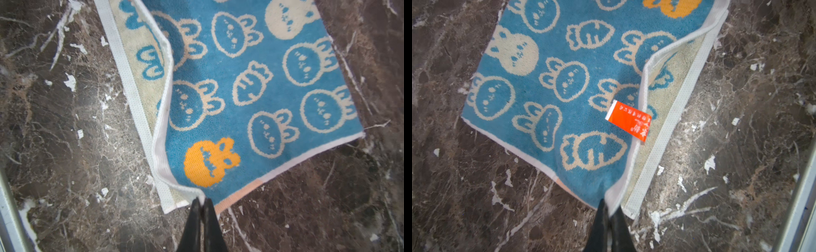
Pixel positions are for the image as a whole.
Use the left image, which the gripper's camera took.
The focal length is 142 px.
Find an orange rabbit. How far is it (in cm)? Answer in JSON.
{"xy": [209, 162], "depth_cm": 15.6}
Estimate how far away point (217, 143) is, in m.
0.158
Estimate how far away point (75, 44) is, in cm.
15.9
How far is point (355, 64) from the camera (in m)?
0.193
